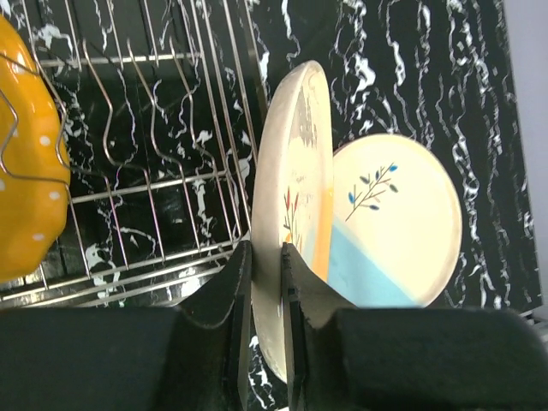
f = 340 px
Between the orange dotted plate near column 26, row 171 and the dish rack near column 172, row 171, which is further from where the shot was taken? It's the dish rack.
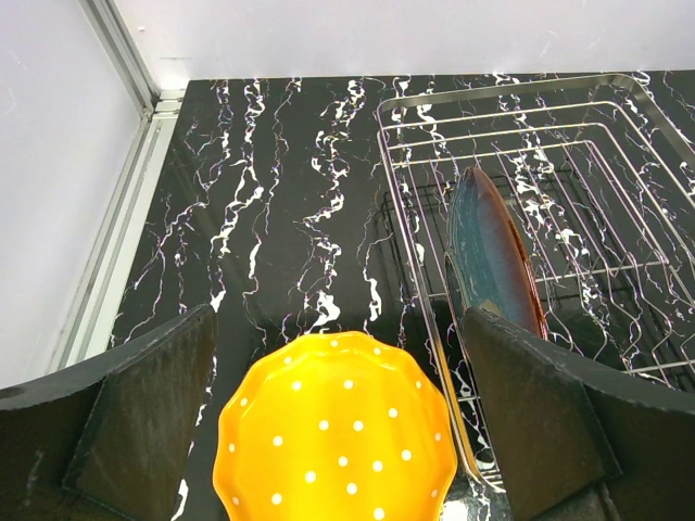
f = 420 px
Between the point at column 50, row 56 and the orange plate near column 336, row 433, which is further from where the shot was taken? It's the point at column 50, row 56.
